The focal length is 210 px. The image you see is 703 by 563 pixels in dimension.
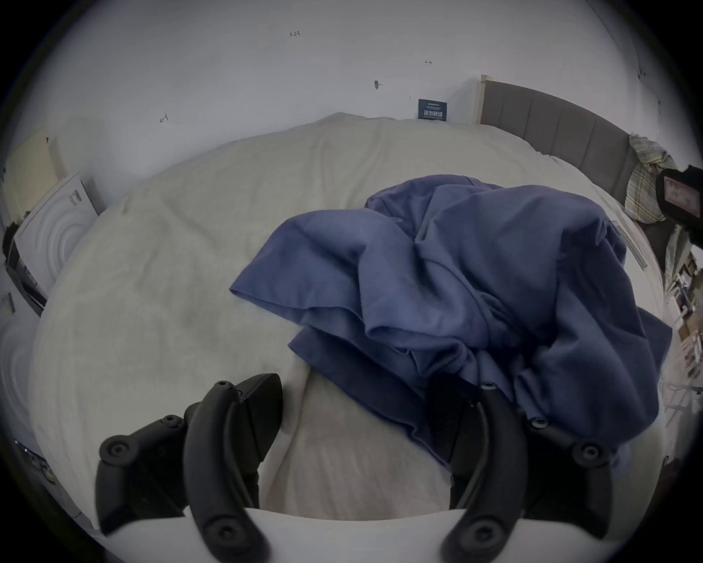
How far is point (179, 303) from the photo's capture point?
0.13 m

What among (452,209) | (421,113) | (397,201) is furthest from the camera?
(421,113)

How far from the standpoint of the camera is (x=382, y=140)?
386mm

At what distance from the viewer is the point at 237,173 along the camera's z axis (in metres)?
0.30

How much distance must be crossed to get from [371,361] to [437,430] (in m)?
0.05

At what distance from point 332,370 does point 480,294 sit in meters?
0.09

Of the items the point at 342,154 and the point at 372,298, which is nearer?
the point at 372,298

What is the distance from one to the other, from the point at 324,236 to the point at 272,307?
0.203 feet

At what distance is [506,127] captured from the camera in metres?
0.61

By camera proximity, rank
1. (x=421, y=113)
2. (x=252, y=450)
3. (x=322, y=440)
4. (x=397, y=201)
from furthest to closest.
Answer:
1. (x=421, y=113)
2. (x=397, y=201)
3. (x=322, y=440)
4. (x=252, y=450)

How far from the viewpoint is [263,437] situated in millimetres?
73

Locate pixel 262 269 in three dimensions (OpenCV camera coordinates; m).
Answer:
(-0.066, -0.009, 0.145)

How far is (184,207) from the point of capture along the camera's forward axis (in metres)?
0.24

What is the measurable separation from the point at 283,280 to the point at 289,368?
0.200 ft

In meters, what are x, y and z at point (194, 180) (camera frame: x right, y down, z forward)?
(-0.336, -0.218, 0.329)

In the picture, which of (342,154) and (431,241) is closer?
(431,241)

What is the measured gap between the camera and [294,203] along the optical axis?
0.702 feet

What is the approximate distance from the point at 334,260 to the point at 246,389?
3.92 inches

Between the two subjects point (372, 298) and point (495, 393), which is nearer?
point (495, 393)

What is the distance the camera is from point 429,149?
1.154 ft

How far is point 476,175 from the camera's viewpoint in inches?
10.81

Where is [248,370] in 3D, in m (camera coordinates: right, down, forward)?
(-0.061, 0.052, 0.106)

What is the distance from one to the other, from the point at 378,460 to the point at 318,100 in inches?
42.12
